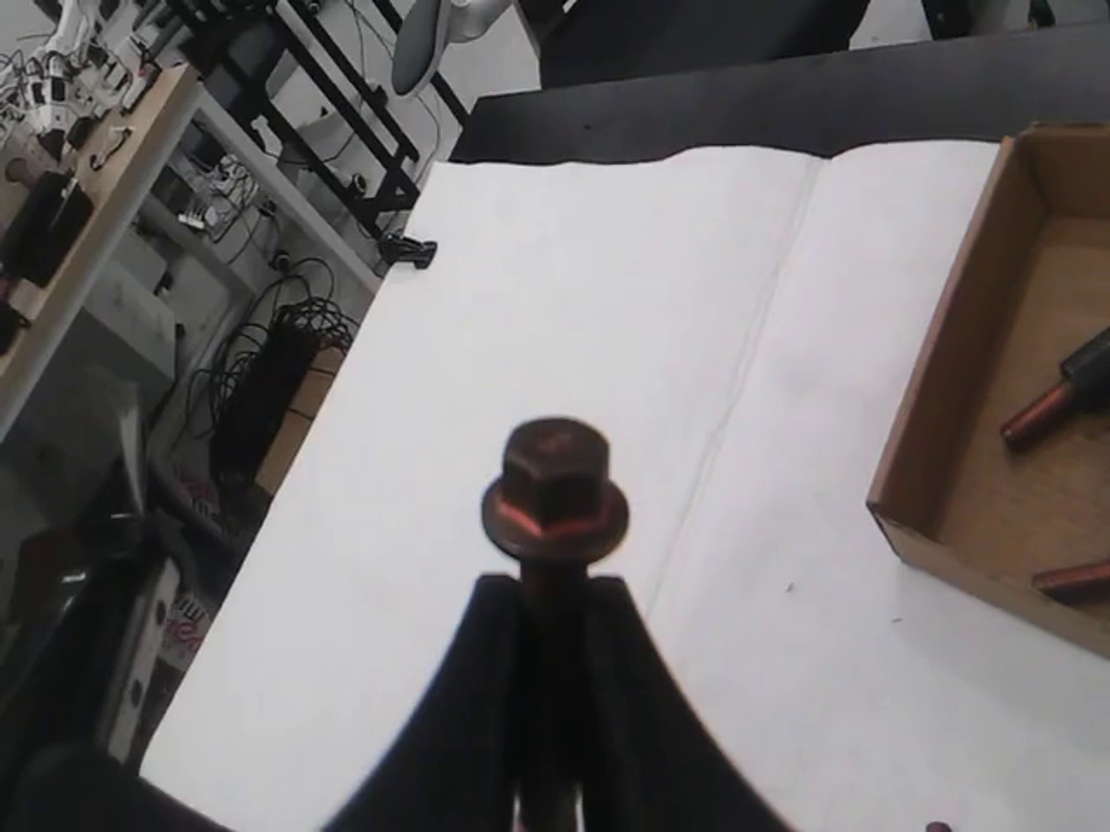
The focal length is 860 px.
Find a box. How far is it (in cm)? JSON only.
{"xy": [980, 515], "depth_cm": 32.9}
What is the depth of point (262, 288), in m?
1.718
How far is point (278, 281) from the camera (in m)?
1.692
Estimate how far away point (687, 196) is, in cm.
50.9
